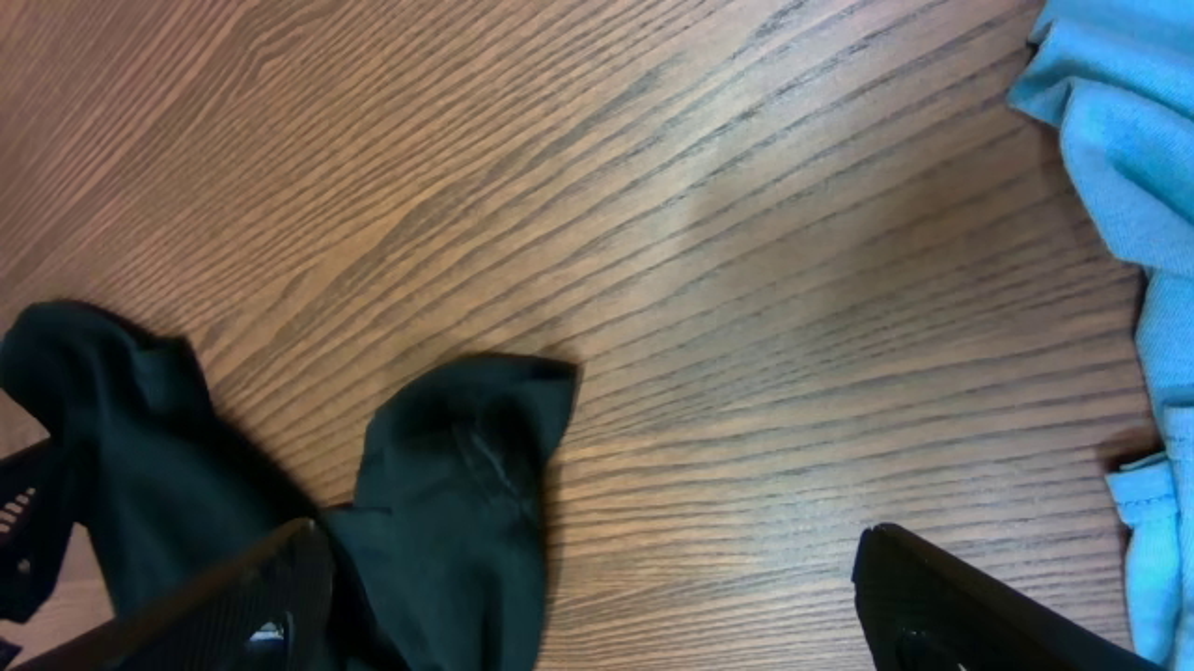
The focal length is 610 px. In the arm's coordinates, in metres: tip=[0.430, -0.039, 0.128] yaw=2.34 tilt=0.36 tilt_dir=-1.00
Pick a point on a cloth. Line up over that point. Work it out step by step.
Cloth: at (1105, 84)
Spot straight below the gripper: (728, 306)
Offset right in the picture: about 0.085 m
Offset up in the picture: about 0.072 m
Picture right, in the arm's axes = (cos(yaw), sin(yaw)) = (cos(2.34), sin(2.34)) = (-0.696, 0.718)
Picture up, in the arm's axes = (-sin(yaw), cos(yaw)) = (-0.718, -0.696)
Move = offset right * picture right + offset up * picture up = 0.085 * (-0.696, 0.718) + 0.072 * (-0.718, -0.696) = (-0.111, 0.011) m
New position = tip + move = (0.430, -0.039) + (-0.111, 0.011) = (0.319, -0.028) m
Distance to move = sqrt((-0.111)^2 + 0.011^2) = 0.112 m
Lined up before moving (within 0.02 m)? 0.112 >= 0.02, so no
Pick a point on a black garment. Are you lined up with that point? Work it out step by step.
Black garment: at (146, 472)
Spot straight below the gripper: (728, 306)
Offset right in the picture: about -0.293 m
Offset up in the picture: about -0.119 m
Picture right, in the arm's axes = (cos(yaw), sin(yaw)) = (cos(2.34), sin(2.34)) = (-0.696, 0.718)
Picture up, in the arm's axes = (-sin(yaw), cos(yaw)) = (-0.718, -0.696)
Move = offset right * picture right + offset up * picture up = -0.293 * (-0.696, 0.718) + (-0.119) * (-0.718, -0.696) = (0.289, -0.128) m
New position = tip + move = (0.430, -0.039) + (0.289, -0.128) = (0.719, -0.167) m
Distance to move = sqrt(0.289^2 + (-0.128)^2) = 0.316 m
Lined up (within 0.02 m)? 0.316 >= 0.02, so no
